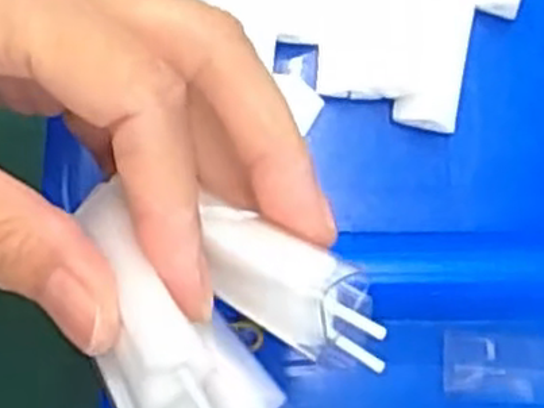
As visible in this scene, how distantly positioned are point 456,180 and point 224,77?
117 millimetres

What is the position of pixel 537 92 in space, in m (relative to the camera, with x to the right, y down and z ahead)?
(0.090, -0.037, 0.299)

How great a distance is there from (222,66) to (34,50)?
42 mm

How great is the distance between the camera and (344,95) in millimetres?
287

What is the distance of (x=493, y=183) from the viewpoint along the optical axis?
29.3 centimetres

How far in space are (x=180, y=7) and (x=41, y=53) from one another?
36 millimetres

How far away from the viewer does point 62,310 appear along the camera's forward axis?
0.191m

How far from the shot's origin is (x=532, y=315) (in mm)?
288

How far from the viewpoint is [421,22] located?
0.937ft

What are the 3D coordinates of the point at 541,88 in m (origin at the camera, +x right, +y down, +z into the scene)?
(0.091, -0.039, 0.299)

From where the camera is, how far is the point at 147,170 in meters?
0.186

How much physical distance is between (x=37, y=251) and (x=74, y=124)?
6.1 centimetres

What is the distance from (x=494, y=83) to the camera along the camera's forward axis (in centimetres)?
29.8

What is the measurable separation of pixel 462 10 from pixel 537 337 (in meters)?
0.107

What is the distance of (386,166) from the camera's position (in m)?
0.292

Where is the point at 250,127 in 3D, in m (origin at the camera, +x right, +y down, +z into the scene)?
(-0.005, -0.017, 0.202)

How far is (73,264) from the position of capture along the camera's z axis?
18.9cm
